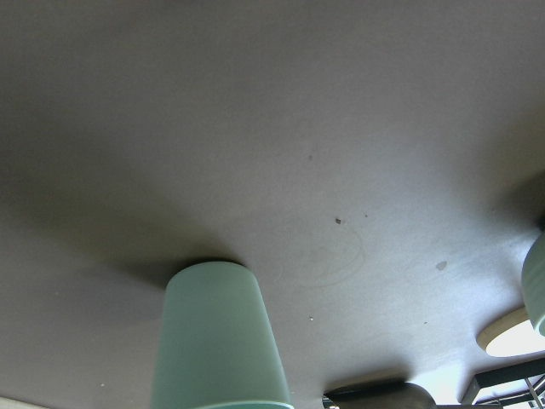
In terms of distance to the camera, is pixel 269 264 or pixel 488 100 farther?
pixel 269 264

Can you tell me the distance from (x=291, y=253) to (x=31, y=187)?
0.470 feet

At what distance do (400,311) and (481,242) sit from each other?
10.2 cm

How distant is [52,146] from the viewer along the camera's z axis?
0.515ft

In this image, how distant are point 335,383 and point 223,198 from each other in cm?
37.5

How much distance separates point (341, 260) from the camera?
0.26 meters

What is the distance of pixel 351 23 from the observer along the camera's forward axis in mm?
139

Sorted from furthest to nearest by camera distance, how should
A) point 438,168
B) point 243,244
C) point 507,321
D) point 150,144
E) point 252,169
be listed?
point 507,321 > point 243,244 > point 438,168 > point 252,169 > point 150,144

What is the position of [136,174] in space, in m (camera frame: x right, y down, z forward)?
(-0.061, -0.013, 0.175)

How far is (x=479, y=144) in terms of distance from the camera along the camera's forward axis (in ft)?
0.64

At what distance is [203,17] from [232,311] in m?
0.14

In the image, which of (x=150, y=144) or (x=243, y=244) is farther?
(x=243, y=244)

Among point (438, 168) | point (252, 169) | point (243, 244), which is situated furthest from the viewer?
point (243, 244)

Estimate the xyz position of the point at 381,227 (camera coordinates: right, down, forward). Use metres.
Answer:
(0.065, 0.014, 0.238)

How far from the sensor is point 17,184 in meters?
0.17

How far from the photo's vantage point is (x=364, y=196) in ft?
0.70

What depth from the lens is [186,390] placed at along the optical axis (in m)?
0.18

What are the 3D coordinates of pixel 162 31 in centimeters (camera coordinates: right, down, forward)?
(-3.7, -5.7, 13.0)

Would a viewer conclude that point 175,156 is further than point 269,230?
No

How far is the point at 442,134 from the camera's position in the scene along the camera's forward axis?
7.37 inches

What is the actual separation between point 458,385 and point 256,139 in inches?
23.47

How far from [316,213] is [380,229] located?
1.87 inches

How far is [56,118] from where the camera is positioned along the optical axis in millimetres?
148
